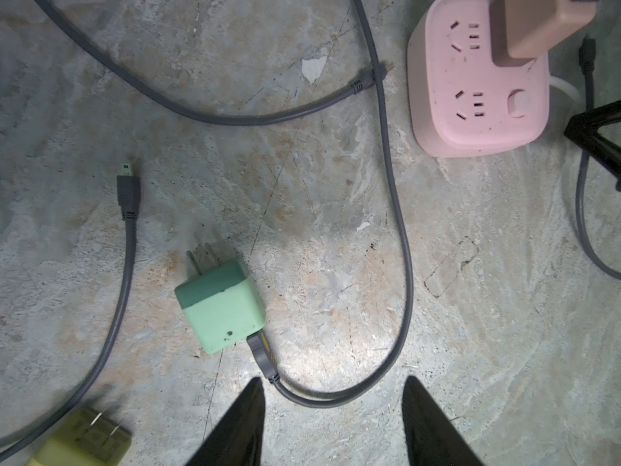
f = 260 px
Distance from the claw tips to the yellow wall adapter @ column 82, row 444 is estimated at 17.4 cm.
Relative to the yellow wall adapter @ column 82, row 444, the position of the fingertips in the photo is higher.
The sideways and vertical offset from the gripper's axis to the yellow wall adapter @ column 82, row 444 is 15.0 cm to the left and 8.5 cm down.
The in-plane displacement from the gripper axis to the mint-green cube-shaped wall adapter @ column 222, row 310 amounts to 6.8 cm to the left and 2.2 cm down.
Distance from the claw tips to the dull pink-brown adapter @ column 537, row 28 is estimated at 20.7 cm.
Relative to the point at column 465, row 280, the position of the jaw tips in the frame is lower.
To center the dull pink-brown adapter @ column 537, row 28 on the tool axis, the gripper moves 11.7 cm to the right and 12.1 cm up.
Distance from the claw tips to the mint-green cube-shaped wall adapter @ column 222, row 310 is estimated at 9.4 cm.
